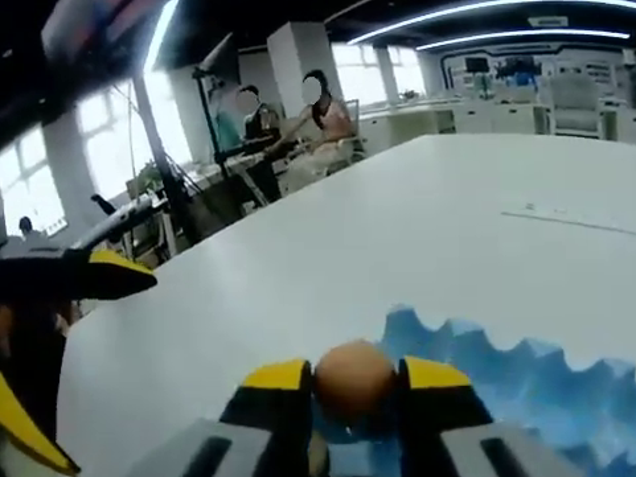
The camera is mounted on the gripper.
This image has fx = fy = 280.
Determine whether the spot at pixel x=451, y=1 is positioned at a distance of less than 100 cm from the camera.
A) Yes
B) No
B

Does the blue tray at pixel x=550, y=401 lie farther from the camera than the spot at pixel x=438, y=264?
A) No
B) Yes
A

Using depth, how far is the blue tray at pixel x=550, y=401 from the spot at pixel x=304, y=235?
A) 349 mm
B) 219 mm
A

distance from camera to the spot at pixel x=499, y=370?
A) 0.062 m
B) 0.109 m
B

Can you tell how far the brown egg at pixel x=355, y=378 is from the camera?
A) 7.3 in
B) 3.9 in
B

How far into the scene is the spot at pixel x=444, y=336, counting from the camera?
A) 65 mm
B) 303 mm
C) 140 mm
C

